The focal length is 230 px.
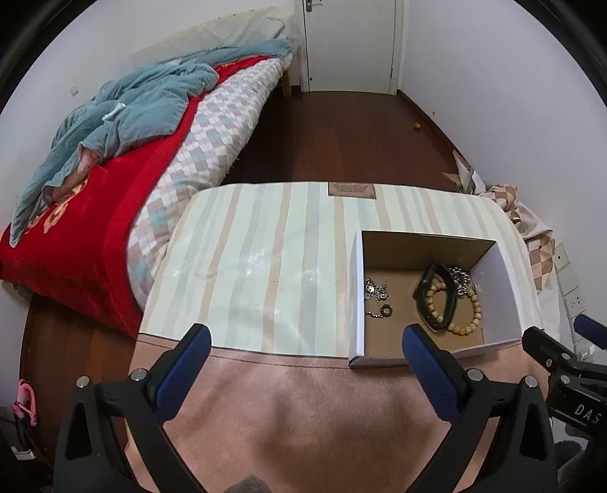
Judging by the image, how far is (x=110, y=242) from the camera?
259mm

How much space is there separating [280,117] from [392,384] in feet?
5.589

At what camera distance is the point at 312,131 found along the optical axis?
4.275 feet

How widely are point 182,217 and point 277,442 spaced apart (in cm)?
34.5

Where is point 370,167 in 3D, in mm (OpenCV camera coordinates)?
(328, -457, 1079)

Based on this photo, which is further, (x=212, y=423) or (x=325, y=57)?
(x=325, y=57)

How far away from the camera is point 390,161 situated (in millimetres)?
1105

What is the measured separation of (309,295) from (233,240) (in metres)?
0.130

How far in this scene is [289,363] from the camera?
0.218 meters

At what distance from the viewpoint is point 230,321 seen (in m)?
0.244

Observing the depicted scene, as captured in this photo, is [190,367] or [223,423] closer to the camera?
[190,367]

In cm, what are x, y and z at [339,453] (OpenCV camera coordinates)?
(3.3, 18.9, 16.3)

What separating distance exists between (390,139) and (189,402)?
4.963 feet

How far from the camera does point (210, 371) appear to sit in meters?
0.213

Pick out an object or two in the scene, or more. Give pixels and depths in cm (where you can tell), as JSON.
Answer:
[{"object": "small ring", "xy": [387, 311]}, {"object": "silver chain", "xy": [461, 279]}, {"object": "black watch", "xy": [432, 295], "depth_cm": 24.0}, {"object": "open cardboard box", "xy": [504, 273], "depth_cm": 18.4}, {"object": "wooden bead bracelet", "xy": [477, 310]}, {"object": "thin silver necklace", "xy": [375, 290]}]

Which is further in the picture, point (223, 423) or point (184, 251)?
point (184, 251)

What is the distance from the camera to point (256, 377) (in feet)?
0.691

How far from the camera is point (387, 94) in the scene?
1760mm
